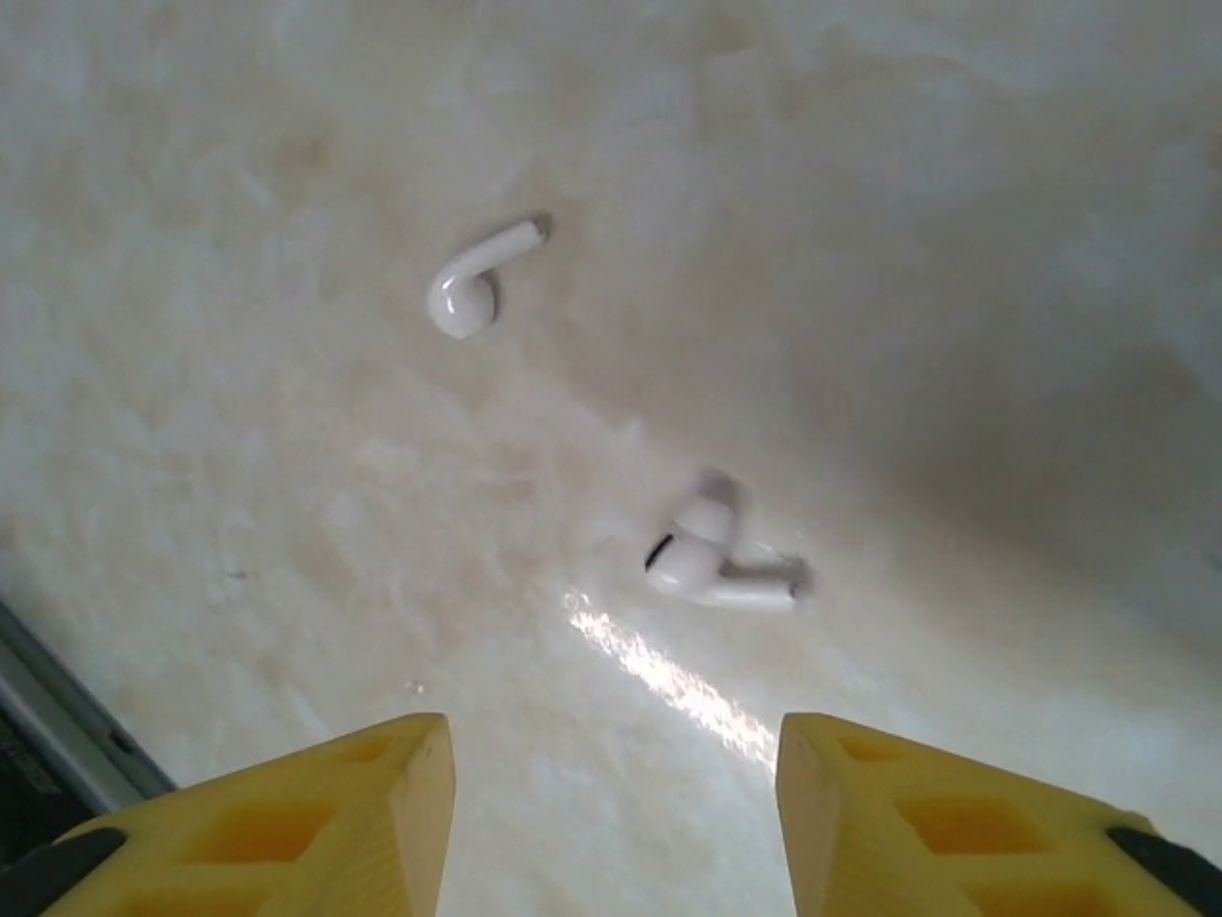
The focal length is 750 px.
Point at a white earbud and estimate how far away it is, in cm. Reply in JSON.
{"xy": [461, 295], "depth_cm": 17.6}
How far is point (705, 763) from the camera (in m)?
0.168
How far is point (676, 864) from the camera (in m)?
0.172
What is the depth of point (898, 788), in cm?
7.1
